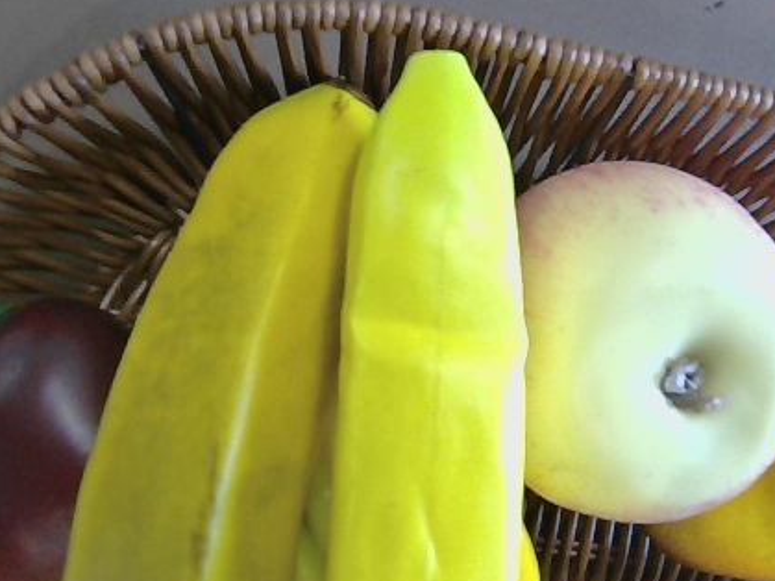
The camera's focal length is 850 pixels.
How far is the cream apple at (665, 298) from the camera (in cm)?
18.1
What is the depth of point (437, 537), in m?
0.139
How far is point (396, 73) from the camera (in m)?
0.196
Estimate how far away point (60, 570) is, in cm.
18.1
